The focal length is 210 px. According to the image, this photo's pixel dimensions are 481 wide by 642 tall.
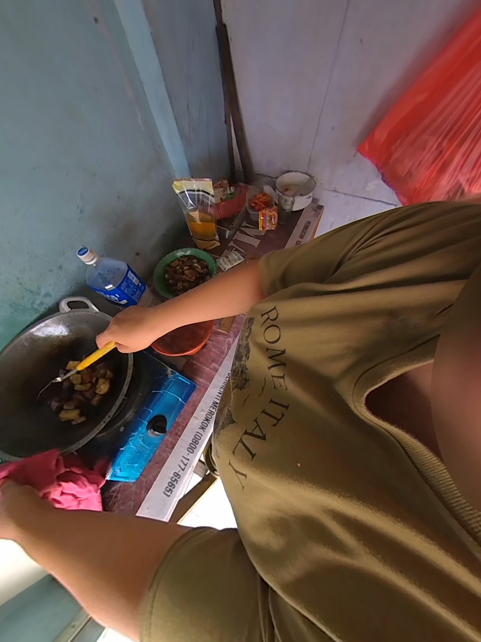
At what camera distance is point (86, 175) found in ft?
1.768

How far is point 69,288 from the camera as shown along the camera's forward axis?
1.935 ft

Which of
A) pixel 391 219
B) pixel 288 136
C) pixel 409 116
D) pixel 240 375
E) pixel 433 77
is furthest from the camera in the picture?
pixel 288 136

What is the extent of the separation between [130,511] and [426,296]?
2.397ft

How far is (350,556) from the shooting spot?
4.46 inches

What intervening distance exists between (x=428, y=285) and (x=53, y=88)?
78.5 cm

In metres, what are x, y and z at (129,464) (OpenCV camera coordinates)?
(-0.270, 0.351, 0.502)

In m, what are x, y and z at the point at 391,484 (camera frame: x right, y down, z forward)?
(0.086, 0.093, 0.117)

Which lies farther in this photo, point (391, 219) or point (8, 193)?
point (8, 193)

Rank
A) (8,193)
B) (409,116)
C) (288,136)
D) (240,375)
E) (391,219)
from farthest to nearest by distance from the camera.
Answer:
(288,136), (409,116), (8,193), (240,375), (391,219)

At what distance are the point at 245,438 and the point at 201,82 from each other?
1.043 meters

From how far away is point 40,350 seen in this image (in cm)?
51.8

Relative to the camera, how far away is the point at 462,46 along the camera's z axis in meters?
0.449

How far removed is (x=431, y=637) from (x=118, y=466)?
0.581 metres

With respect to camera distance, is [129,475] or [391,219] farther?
[129,475]

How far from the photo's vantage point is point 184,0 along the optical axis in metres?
0.562

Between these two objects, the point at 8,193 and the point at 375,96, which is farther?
the point at 375,96

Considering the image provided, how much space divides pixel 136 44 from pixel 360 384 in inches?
36.29

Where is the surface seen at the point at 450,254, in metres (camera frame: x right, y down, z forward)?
(0.145, -0.046, 0.142)

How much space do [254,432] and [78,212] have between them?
701 mm

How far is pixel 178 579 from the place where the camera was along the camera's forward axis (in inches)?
7.49

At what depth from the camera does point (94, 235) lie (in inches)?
23.77

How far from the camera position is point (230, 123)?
2.883 feet
